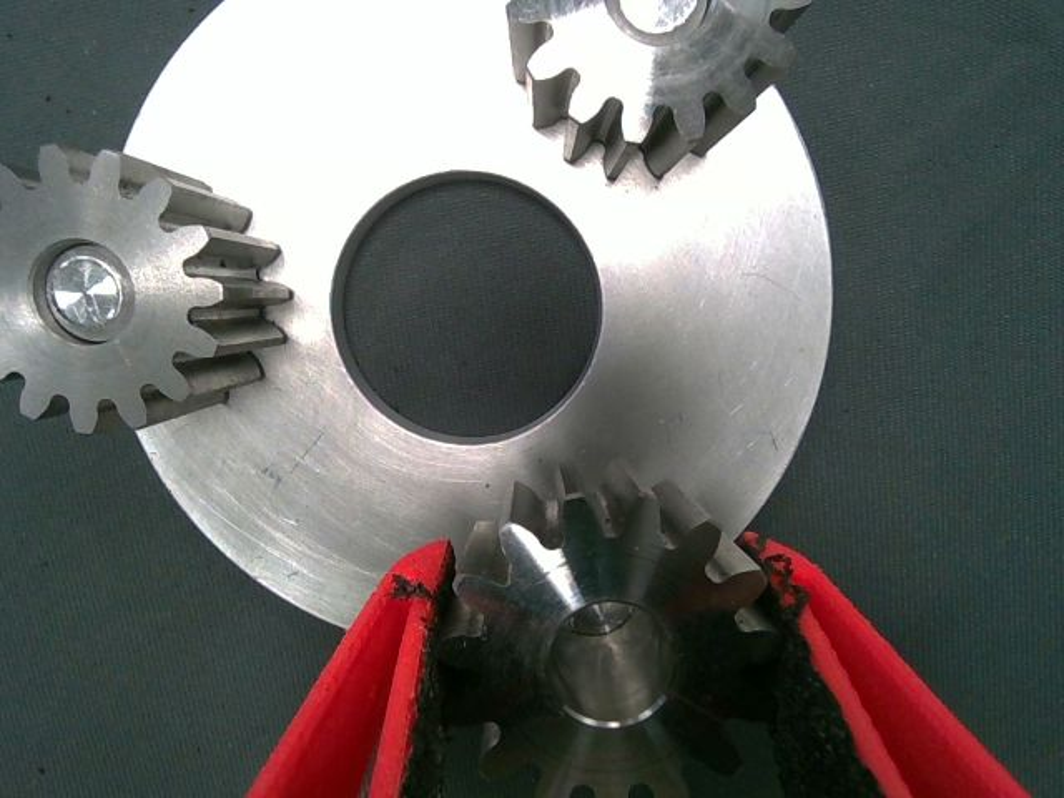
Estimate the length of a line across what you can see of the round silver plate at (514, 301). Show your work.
Physical size ≈ 10.5 cm
Edges: (274, 313), (830, 287)
Size in the image = √((830 - 274)² + (313 - 287)²) = 557 px
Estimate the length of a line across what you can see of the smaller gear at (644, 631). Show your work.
Physical size ≈ 4.0 cm
Edges: (448, 631), (773, 631)
Size in the image = 773 - 448 = 325 px
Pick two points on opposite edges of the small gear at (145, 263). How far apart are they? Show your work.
Physical size ≈ 3.9 cm
Edges: (145, 163), (145, 424)
Size in the image = 424 - 163 = 261 px
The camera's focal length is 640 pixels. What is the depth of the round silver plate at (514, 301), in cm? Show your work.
Depth = focal length · physical size / size in the image = 640 · 10.5 / 557 = 12.1 cm
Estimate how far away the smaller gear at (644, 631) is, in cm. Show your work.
Depth = focal length · physical size / size in the image = 640 · 4.0 / 325 = 7.9 cm
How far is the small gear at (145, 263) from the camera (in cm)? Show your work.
Depth = focal length · physical size / size in the image = 640 · 3.9 / 261 = 9.6 cm
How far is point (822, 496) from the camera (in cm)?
13.2
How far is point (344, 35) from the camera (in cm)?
11.1
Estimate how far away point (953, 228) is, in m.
0.124
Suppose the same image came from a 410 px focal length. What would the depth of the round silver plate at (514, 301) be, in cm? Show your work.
Depth = focal length · physical size / size in the image = 410 · 10.5 / 557 = 7.7 cm
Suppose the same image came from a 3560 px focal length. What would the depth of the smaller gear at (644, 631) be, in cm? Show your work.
Depth = focal length · physical size / size in the image = 3560 · 4.0 / 325 = 43.8 cm
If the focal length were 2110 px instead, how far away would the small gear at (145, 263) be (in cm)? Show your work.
Depth = focal length · physical size / size in the image = 2110 · 3.9 / 261 = 31.5 cm
